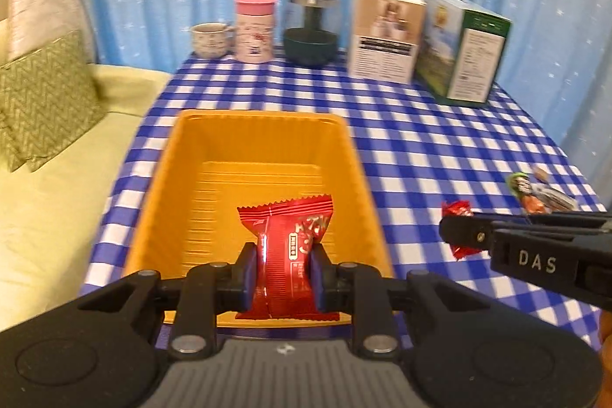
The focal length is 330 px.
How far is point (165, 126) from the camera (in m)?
0.488
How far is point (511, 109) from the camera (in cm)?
62.3
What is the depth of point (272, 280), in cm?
13.1
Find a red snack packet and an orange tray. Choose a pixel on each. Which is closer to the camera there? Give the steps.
Red snack packet: at (288, 228), depth ~ 14.2 cm
Orange tray: at (222, 161), depth ~ 43.4 cm
Comparison: 14.2 < 43.4
Closer: red snack packet
